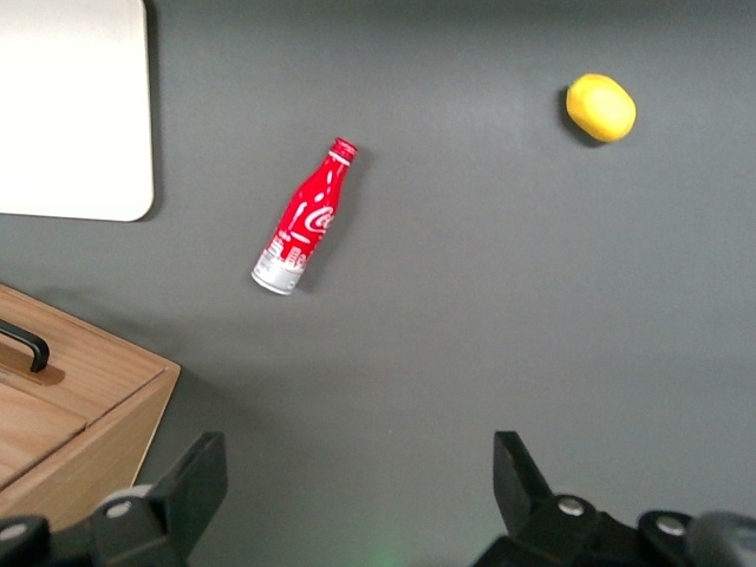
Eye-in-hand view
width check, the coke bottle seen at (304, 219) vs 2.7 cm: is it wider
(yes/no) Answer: Yes
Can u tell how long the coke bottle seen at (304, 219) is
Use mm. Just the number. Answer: 192
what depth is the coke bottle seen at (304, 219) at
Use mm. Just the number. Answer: 511
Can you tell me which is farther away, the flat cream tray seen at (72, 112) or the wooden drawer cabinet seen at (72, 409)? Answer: flat cream tray
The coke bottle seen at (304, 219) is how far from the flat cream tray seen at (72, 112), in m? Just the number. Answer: 0.304
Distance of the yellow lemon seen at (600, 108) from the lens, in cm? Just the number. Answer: 48.1
